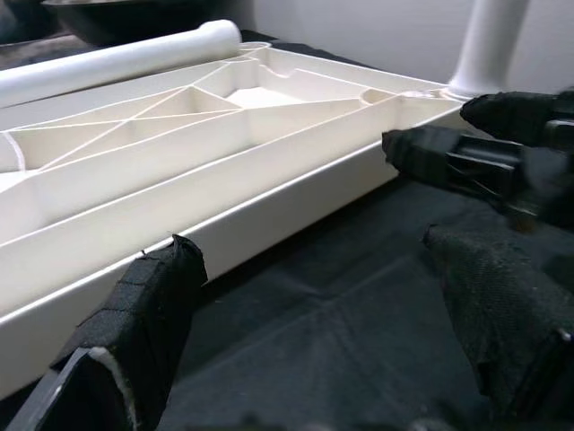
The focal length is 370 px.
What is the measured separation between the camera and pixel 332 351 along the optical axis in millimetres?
155

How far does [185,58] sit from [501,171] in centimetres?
40.1

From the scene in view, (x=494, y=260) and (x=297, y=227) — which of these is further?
(x=297, y=227)

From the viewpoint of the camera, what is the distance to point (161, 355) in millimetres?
75

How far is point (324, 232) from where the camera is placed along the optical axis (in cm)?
22.1

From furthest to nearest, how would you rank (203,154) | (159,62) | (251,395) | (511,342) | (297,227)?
(159,62)
(203,154)
(297,227)
(251,395)
(511,342)

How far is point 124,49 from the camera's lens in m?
0.389

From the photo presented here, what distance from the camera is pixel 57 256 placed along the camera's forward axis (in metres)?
0.144

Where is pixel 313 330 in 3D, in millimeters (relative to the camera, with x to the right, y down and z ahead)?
(9, 51, 164)

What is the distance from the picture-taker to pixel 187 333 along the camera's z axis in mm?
89

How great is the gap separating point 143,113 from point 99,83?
103 mm

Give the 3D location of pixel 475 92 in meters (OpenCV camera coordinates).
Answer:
(0.154, -0.104, 0.304)

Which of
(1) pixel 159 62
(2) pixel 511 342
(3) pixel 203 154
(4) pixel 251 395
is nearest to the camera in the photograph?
(2) pixel 511 342

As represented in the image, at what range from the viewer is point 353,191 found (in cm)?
22.8

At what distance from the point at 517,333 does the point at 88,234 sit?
14.8 cm

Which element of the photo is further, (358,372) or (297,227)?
(297,227)

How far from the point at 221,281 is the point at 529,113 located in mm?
188

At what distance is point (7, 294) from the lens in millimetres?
138

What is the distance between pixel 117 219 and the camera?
0.154 m

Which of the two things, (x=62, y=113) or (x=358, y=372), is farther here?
(x=62, y=113)

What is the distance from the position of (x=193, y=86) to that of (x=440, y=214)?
267 millimetres

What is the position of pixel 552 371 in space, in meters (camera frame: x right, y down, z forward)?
(0.043, 0.025, 0.060)
